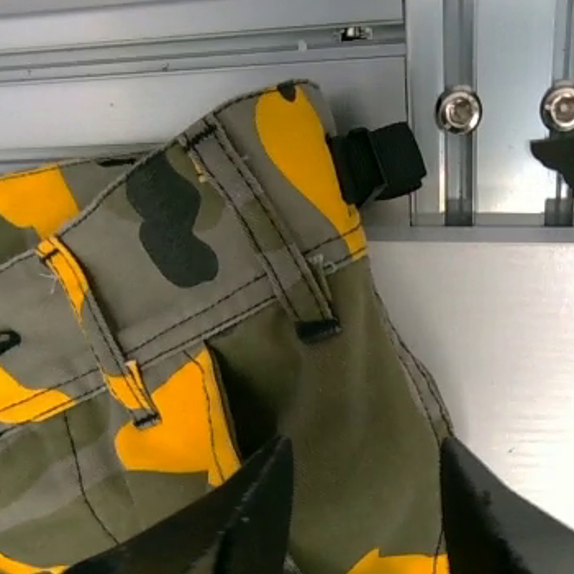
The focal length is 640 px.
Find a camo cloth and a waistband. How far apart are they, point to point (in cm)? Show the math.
Camo cloth: at (154, 279), depth ≈ 17.6 cm
Waistband: at (97, 268), depth ≈ 17.8 cm
Difference across the image ≈ 1.7 cm
Depth difference = 17.8 - 17.6 = 0.2 cm
Distance = √(difference across the image² + depth difference²) = √(1.7² + 0.2²) = 1.7 cm
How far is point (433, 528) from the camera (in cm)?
19.1
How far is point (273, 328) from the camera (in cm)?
17.3
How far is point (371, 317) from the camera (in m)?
0.174
